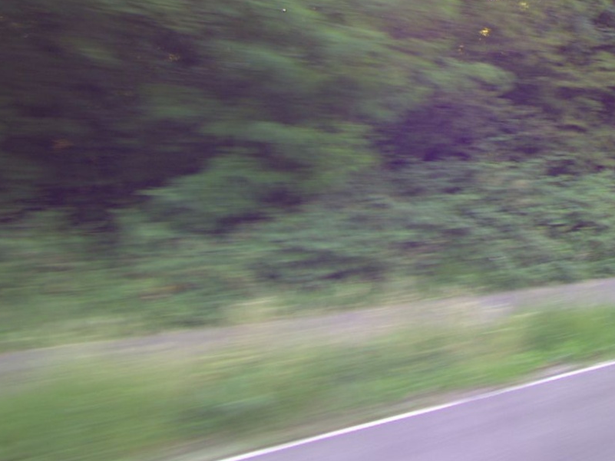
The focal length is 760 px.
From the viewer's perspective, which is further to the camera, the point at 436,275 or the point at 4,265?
the point at 436,275

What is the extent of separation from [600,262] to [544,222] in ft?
3.84

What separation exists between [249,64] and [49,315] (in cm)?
366

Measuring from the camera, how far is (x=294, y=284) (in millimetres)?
9995

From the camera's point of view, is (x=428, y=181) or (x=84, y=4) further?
(x=428, y=181)

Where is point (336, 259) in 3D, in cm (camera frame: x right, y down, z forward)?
(41, 38, 1038)

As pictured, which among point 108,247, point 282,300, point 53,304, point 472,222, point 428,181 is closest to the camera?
point 53,304

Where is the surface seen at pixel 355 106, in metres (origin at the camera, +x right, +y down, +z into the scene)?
(0.69, -1.73, 10.93)

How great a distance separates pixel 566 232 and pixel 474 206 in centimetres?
241

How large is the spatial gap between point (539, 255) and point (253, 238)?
4851 mm

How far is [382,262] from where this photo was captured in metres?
10.6

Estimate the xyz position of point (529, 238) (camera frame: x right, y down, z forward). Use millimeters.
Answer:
(3738, 148, 12518)

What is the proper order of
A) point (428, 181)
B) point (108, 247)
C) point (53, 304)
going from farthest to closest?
point (428, 181), point (108, 247), point (53, 304)

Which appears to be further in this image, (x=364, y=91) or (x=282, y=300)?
(x=364, y=91)

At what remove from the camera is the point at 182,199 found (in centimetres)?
1001

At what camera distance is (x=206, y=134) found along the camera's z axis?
11.9 m

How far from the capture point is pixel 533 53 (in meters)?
15.9

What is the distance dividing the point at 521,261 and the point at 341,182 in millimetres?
3183

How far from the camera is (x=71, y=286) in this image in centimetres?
917

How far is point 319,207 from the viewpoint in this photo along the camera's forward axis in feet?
35.8

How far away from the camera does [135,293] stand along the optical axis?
8753 mm

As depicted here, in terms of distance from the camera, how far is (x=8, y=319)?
804cm

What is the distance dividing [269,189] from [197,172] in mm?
1056
